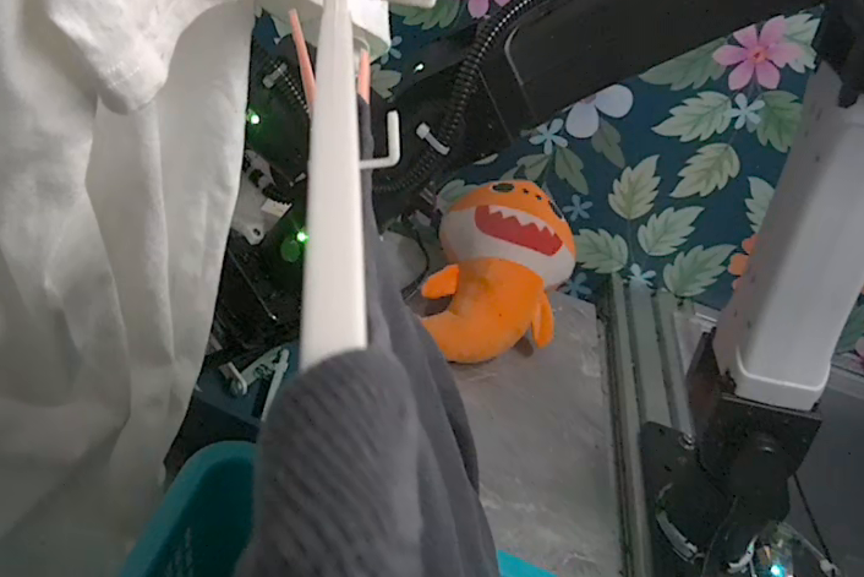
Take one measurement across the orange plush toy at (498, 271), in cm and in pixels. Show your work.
Physical size ~ 17.6 cm
Endpoints: (471, 363), (526, 183)
Size in the image = sqrt((526 - 471)**2 + (363 - 183)**2) = 188 px
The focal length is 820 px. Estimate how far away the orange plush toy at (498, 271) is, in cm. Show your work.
Distance = focal length * physical size / size in the image = 820 * 17.6 / 188 = 76.8 cm
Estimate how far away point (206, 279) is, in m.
0.45
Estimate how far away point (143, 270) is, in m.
0.41
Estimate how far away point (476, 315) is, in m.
0.70
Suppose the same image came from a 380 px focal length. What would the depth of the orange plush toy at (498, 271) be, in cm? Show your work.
Distance = focal length * physical size / size in the image = 380 * 17.6 / 188 = 35.6 cm
